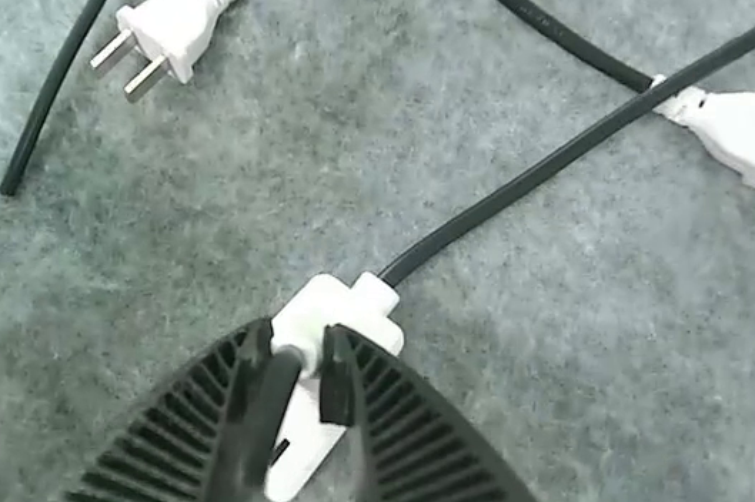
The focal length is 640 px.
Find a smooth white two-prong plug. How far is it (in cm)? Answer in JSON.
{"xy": [171, 24], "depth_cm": 17.4}
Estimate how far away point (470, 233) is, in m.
0.17
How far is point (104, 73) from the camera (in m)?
0.18
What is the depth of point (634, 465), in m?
0.16
